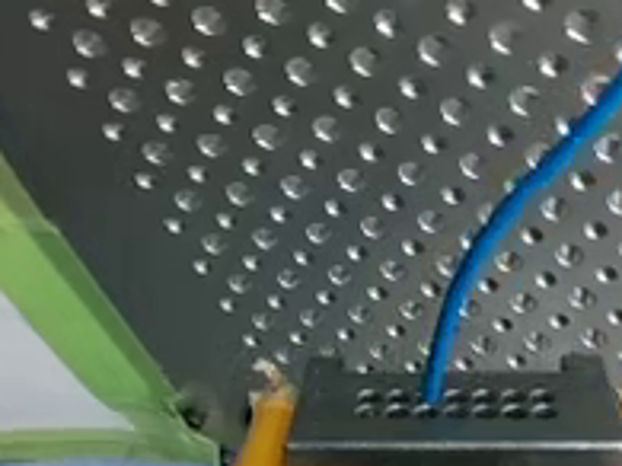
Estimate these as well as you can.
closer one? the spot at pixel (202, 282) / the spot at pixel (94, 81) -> the spot at pixel (94, 81)
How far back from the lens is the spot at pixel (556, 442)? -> roughly 109 mm
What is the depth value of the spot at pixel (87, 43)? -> roughly 295 mm
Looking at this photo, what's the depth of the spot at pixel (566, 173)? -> roughly 274 mm
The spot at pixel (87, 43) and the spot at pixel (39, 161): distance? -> roughly 58 mm
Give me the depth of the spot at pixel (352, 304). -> roughly 343 mm
